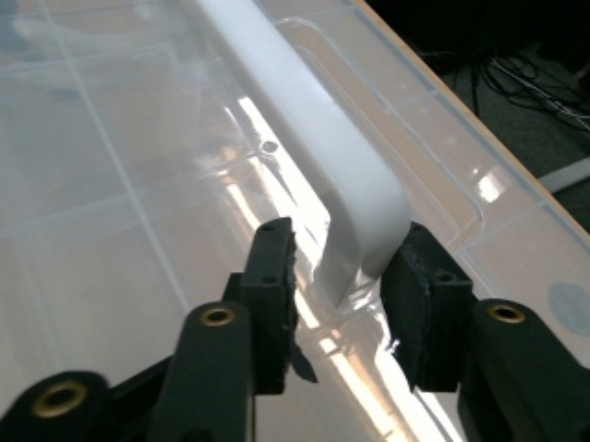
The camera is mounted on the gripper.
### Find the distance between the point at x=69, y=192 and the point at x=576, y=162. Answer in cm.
165.4 cm

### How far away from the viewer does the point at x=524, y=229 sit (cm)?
37.6 cm

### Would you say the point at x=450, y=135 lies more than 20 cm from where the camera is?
Yes

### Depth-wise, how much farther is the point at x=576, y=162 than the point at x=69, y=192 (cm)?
113.1 cm

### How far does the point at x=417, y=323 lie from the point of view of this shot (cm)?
7.7 cm

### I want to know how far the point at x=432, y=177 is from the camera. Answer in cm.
38.5 cm

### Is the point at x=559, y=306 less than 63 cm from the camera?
Yes

